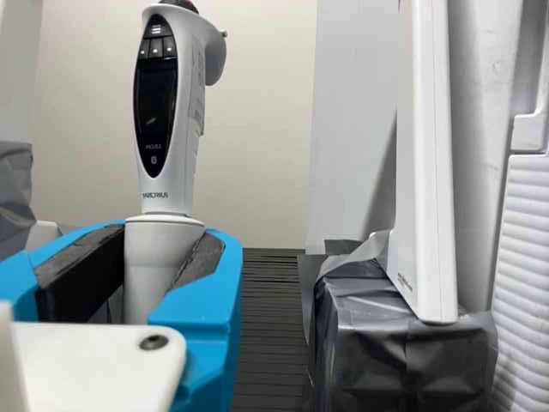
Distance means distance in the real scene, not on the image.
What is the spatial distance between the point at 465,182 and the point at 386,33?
148mm

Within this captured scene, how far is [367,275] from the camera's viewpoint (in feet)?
0.839

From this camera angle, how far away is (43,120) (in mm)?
907

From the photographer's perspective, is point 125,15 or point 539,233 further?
point 125,15

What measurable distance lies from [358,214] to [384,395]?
0.653ft

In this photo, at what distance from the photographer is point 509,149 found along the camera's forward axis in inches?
8.26

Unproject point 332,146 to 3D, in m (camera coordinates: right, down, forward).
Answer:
(0.071, -0.073, 0.452)

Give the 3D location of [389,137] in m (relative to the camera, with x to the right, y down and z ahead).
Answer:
(0.096, -0.058, 0.315)

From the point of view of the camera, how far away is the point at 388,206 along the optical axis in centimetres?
31.6

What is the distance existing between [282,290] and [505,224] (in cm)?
36.3

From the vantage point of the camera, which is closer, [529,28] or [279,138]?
[529,28]

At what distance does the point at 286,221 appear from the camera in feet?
2.991

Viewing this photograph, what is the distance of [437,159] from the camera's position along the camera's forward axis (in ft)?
0.666

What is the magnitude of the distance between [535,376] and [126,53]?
936 mm

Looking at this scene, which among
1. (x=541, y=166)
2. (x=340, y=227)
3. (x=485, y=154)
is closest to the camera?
(x=541, y=166)

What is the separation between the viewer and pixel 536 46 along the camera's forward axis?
194 mm

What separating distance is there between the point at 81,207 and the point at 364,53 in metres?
0.811

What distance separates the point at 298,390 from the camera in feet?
1.117

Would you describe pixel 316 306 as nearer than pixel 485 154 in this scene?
No

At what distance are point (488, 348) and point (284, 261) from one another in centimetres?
47.4

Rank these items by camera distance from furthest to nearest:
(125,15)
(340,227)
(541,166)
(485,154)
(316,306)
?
(125,15), (340,227), (316,306), (485,154), (541,166)

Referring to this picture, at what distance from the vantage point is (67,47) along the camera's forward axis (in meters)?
0.886

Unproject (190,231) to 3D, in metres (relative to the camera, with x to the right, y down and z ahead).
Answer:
(-0.028, 0.008, 0.122)
